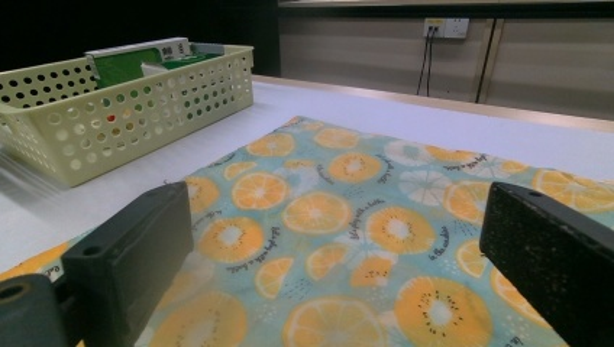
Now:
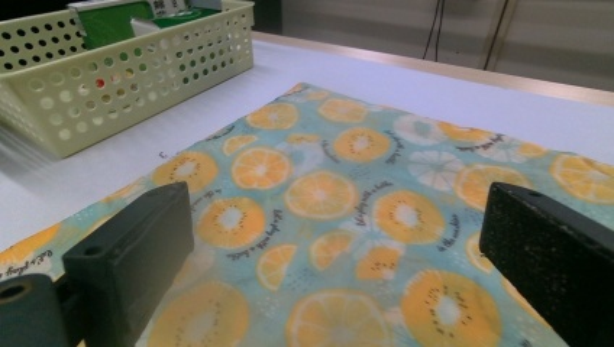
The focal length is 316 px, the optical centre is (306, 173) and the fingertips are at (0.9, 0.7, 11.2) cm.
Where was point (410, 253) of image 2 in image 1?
[402, 262]
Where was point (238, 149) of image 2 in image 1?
[238, 174]
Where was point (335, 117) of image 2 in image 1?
[329, 144]
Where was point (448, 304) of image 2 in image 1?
[440, 307]
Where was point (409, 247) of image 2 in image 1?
[401, 257]
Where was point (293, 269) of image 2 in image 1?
[290, 279]
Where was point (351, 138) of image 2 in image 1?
[344, 161]
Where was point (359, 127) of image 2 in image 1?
[352, 152]
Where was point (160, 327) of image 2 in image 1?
[160, 335]
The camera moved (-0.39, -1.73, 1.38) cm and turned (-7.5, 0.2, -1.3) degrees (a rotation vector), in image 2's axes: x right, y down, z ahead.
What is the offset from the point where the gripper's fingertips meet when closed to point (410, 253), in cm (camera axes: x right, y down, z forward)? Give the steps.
In image 1: (402, 262)
Lens distortion: small
With the camera's turn undone = (402, 262) rotated by (7.5, -0.2, 1.3) degrees = (397, 221)
Shift in y = 221 - 253 = -32 px
Pixels from centre = 221 - 173 = 48 px
Depth = (focal length * move down - pixels from centre * move ahead) / shift = (316 * (-1.73) - 48 * 1.38) / (-32) = (-546.68 - 66.24) / (-32) = -612.92 / (-32) = 19.2 cm
Right of the camera = (x - centre x) * depth / focal length = (410 - 306) * 19.2 / 316 = 6.3 cm
Down from the camera = (y - centre y) * depth / focal length = (253 - 173) * 19.2 / 316 = 4.9 cm
From the fingertips = (right, down, depth) - fingertips = (6.3, 4.9, 19.2) - (0.9, 0.7, 11.2) = (5.4, 4.2, 8.0) cm
Would closing now pinch that exact spot? no
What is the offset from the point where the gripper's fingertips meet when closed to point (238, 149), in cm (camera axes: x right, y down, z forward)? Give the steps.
In image 1: (238, 174)
Lens distortion: small
With the camera's turn undone = (238, 174) rotated by (7.5, -0.2, 1.3) degrees = (237, 131)
Shift in y = 131 - 149 = -18 px
Pixels from centre = 131 - 173 = -42 px
Depth = (focal length * move down - pixels from centre * move ahead) / shift = (316 * (-1.73) - (-42) * 1.38) / (-18) = (-546.68 - (-57.96)) / (-18) = -488.72 / (-18) = 27.2 cm
Right of the camera = (x - centre x) * depth / focal length = (238 - 306) * 27.2 / 316 = -5.9 cm
Down from the camera = (y - centre y) * depth / focal length = (149 - 173) * 27.2 / 316 = -2.1 cm
From the fingertips = (right, down, depth) - fingertips = (-5.9, -2.1, 27.2) - (0.9, 0.7, 11.2) = (-6.8, -2.8, 16.0) cm
Would closing now pinch that exact spot? no
